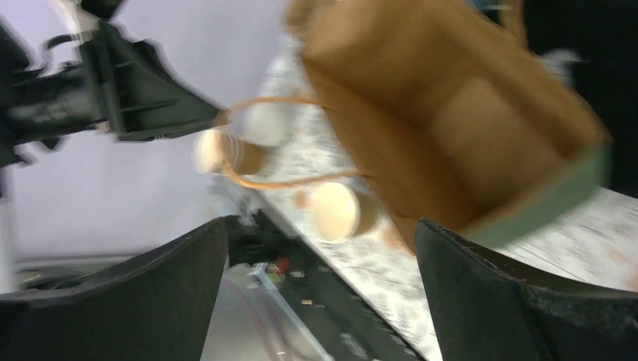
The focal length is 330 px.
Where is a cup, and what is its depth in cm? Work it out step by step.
Position in the image: (344, 210)
Edges: (310, 203), (373, 228)
Size in the image = √((373 − 310)² + (228 − 203)²) = 68 px
Physical size ≈ 10.7 cm
Distance = focal length × physical size / size in the image = 330 × 10.7 / 68 = 51.9 cm
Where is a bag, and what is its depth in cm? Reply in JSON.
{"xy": [475, 142], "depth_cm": 42.1}
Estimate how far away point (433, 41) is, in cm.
32.5
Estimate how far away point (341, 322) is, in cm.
55.3
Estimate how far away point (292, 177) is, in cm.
68.4
